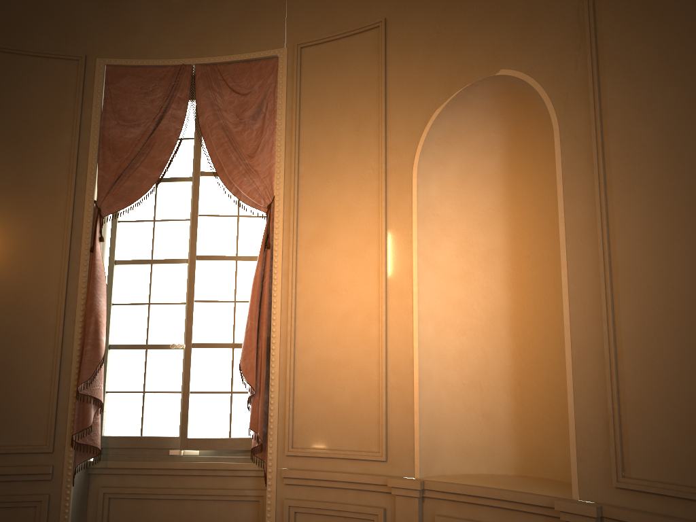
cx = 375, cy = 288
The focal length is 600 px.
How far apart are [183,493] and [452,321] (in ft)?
7.16

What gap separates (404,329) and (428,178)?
0.96 m

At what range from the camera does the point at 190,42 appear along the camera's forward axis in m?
4.44

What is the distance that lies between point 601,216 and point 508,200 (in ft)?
3.33

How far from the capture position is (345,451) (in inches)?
143

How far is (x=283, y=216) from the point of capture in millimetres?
4076

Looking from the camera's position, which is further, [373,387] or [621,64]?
[373,387]

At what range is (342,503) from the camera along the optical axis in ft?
11.8

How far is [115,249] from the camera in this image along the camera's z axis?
4.45 metres

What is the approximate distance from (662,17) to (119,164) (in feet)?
11.4

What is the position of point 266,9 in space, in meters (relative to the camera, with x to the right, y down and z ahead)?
(-0.79, -2.02, 4.37)

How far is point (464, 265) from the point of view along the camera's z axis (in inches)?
147

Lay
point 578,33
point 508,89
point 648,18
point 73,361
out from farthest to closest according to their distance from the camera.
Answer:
1. point 73,361
2. point 508,89
3. point 578,33
4. point 648,18

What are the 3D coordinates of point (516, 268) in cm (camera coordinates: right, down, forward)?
(86, -13, 366)

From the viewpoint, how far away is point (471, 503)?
3.17 m

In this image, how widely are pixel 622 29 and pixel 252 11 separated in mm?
2723

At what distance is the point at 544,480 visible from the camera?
11.0ft

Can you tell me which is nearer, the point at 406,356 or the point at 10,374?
the point at 406,356

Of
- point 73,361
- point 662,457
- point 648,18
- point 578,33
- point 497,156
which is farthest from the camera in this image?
point 73,361

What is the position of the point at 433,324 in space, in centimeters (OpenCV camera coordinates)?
(35, 21, 361)

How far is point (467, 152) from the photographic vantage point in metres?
3.81

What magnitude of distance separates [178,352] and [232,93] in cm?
190

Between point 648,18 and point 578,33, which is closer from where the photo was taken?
point 648,18
